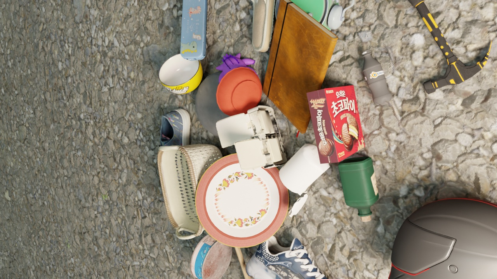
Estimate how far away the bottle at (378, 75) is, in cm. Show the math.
Edges: (365, 51), (385, 104)
Actual size ≈ 11.2 cm
Size in pixels = sqrt((385 - 365)^2 + (104 - 51)^2) = 57 px
Focal length ≈ 360 px
Depth = focal length * actual size / size in pixels = 360 * 11.2 / 57 = 70.7 cm
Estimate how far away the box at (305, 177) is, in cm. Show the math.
Edges: (326, 163), (289, 216)
Actual size ≈ 14.8 cm
Size in pixels = sqrt((326 - 289)^2 + (216 - 163)^2) = 65 px
Depth = focal length * actual size / size in pixels = 360 * 14.8 / 65 = 82.0 cm
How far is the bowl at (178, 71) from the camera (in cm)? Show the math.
Edges: (158, 74), (202, 74)
Actual size ≈ 12.0 cm
Size in pixels = 202 - 158 = 44 px
Depth = focal length * actual size / size in pixels = 360 * 12.0 / 44 = 98.2 cm
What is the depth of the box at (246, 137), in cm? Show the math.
Edges: (252, 107), (269, 167)
Actual size ≈ 14.1 cm
Size in pixels = sqrt((269 - 252)^2 + (167 - 107)^2) = 62 px
Depth = focal length * actual size / size in pixels = 360 * 14.1 / 62 = 81.9 cm
